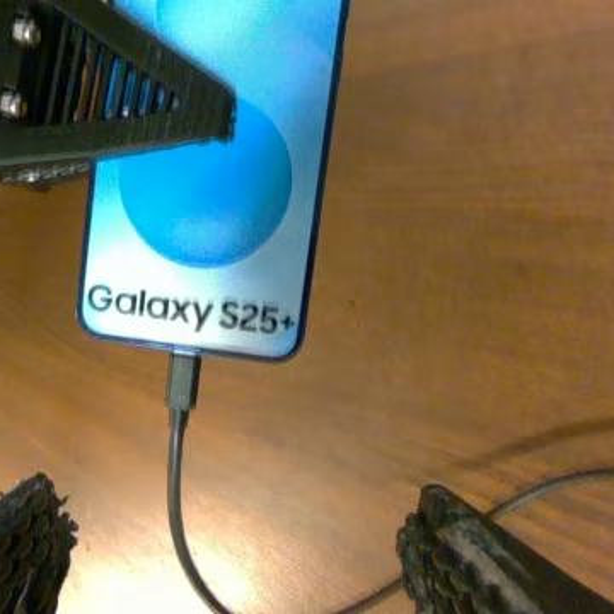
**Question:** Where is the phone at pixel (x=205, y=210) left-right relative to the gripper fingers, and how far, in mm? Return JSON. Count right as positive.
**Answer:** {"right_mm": -12}

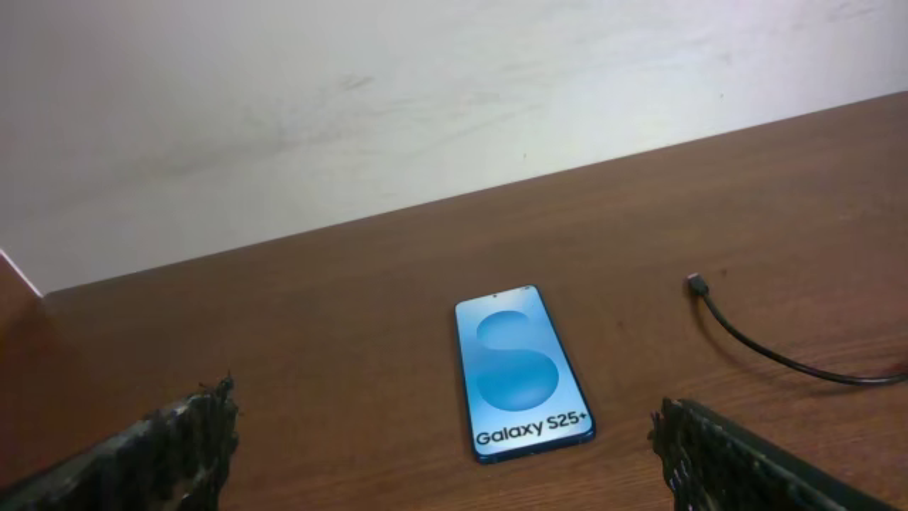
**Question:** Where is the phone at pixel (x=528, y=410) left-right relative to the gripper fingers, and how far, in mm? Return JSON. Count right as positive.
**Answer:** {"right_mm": 48}

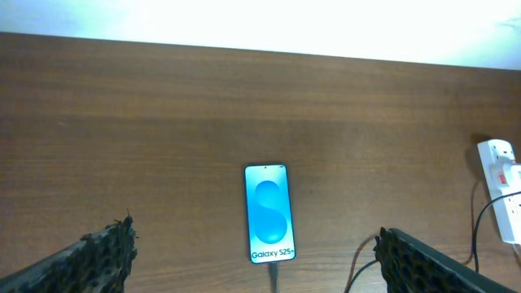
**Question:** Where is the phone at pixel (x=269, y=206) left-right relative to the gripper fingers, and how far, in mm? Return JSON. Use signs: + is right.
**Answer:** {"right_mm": 13}

